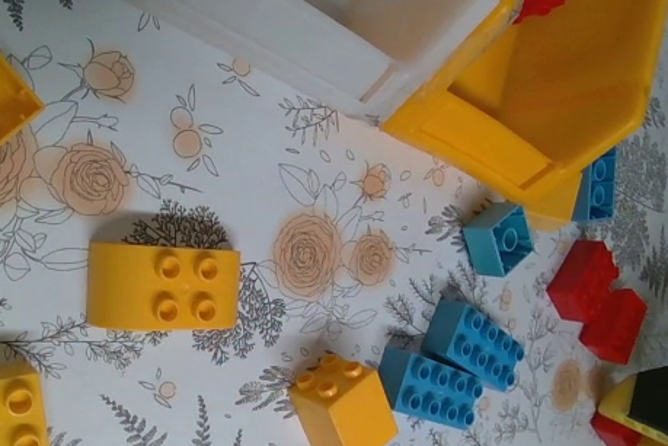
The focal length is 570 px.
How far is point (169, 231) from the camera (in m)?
0.232
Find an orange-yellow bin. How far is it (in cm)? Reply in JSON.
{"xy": [558, 89], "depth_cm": 30.3}
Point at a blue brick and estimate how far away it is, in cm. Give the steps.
Pixel: (462, 337)
Edges: (463, 369), (489, 318)
Apparent size = sqrt((489 - 463)^2 + (369 - 318)^2) = 57 px
Actual size ≈ 3.2 cm
Depth = focal length * actual size / apparent size = 570 * 3.2 / 57 = 32.0 cm
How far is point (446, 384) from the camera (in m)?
0.303
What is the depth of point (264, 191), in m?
0.254
